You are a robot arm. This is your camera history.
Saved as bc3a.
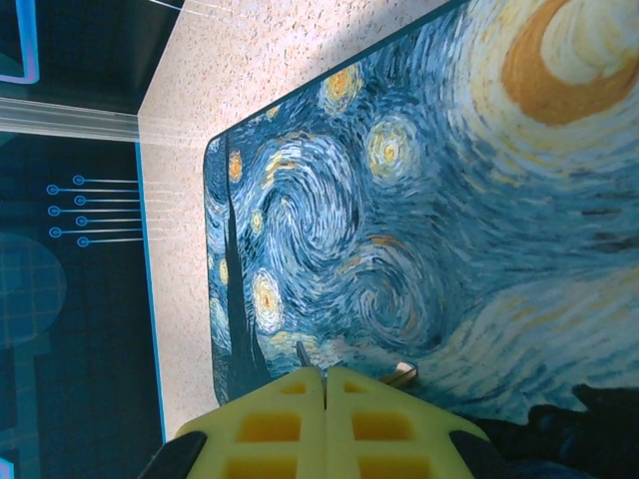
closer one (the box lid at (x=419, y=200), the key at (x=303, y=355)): box lid
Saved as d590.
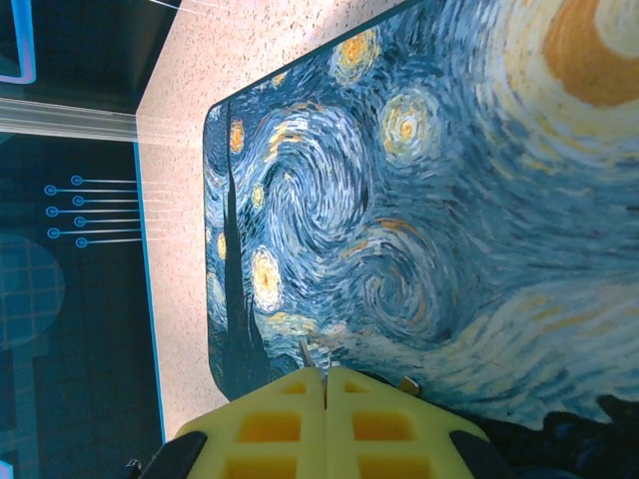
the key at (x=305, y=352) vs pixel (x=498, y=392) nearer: pixel (x=498, y=392)
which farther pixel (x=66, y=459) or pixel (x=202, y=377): pixel (x=66, y=459)
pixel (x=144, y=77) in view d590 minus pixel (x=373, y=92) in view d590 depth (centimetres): 52
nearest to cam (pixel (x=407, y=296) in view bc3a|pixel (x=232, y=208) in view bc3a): pixel (x=407, y=296) in view bc3a
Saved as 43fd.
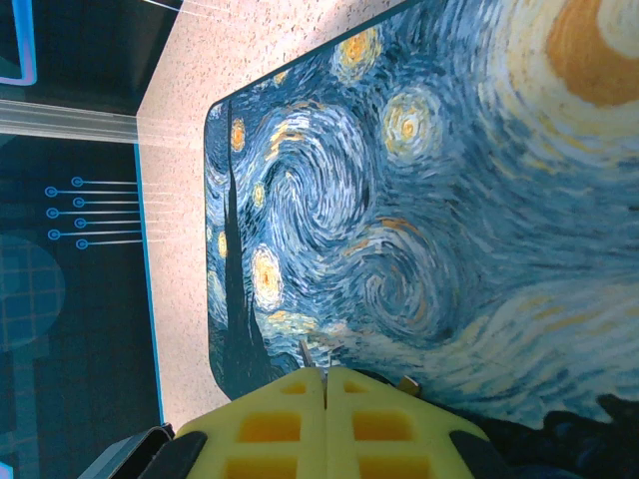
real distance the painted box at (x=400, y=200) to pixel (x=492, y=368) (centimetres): 4
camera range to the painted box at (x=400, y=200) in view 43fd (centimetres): 8
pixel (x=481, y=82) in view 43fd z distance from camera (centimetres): 6
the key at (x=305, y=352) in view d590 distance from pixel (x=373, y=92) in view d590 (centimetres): 7
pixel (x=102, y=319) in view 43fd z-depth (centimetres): 67
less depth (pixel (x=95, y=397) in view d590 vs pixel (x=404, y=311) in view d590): pixel (x=404, y=311) in view d590
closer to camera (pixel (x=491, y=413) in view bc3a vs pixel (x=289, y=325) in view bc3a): pixel (x=491, y=413) in view bc3a
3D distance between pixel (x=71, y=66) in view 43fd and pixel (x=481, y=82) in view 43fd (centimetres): 67
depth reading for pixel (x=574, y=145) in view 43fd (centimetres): 5
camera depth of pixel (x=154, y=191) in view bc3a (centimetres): 60
